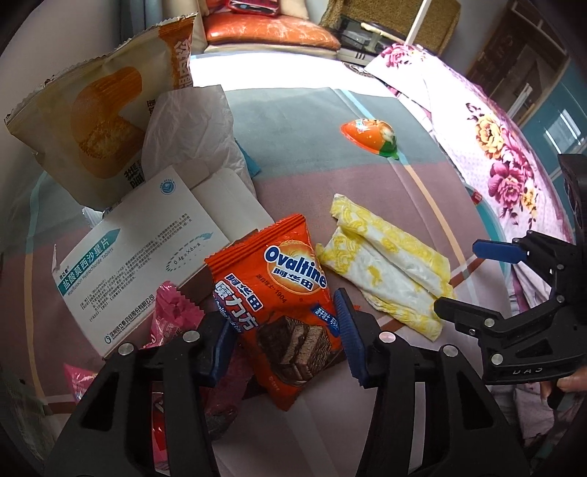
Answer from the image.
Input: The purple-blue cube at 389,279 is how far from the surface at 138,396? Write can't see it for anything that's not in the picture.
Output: can't see it
Input: In this picture, how far from the camera is the pink wrapper at 175,319? Write can't see it for anything that's not in the picture.
Output: From the viewpoint of this photo, the pink wrapper at 175,319 is 3.6 in away.
Input: depth of the white medicine box
Write can't see it for anything that's not in the picture.
Output: From the viewpoint of this photo, the white medicine box is 4.0 in away.
Input: At which pixel can you see the crumpled white bag, and how far away, in inches? Write can't see it for anything that's not in the picture.
Output: 191,131, 4.6 in
